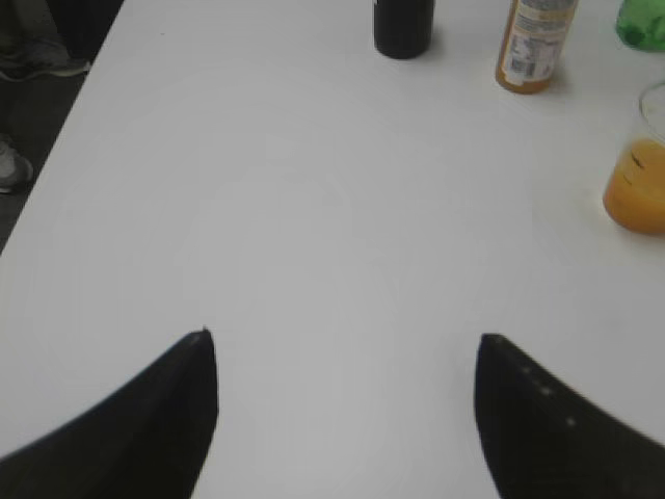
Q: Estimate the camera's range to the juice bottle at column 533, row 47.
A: Around 0.45 meters
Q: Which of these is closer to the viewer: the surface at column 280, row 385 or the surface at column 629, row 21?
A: The surface at column 280, row 385
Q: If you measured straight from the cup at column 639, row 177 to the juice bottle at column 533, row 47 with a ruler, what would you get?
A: Around 0.16 meters
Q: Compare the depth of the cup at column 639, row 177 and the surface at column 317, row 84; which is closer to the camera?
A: The cup at column 639, row 177
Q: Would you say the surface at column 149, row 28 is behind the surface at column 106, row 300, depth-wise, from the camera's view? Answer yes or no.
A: Yes
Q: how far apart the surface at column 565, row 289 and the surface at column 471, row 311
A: Around 0.07 meters
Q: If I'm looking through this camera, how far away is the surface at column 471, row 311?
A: Around 0.36 meters
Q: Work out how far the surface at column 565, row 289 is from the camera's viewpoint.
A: Around 0.37 meters
